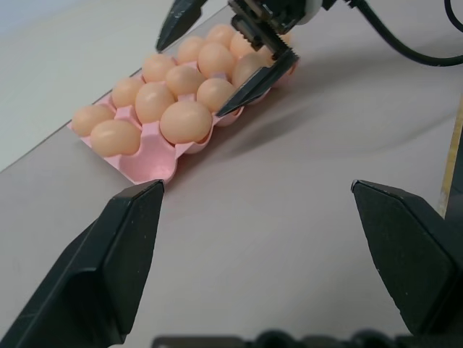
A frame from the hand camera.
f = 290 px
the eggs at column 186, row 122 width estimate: 5.1 centimetres
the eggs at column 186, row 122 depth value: 26.0 centimetres
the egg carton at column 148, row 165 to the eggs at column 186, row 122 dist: 5.2 centimetres
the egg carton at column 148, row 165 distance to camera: 25.8 centimetres
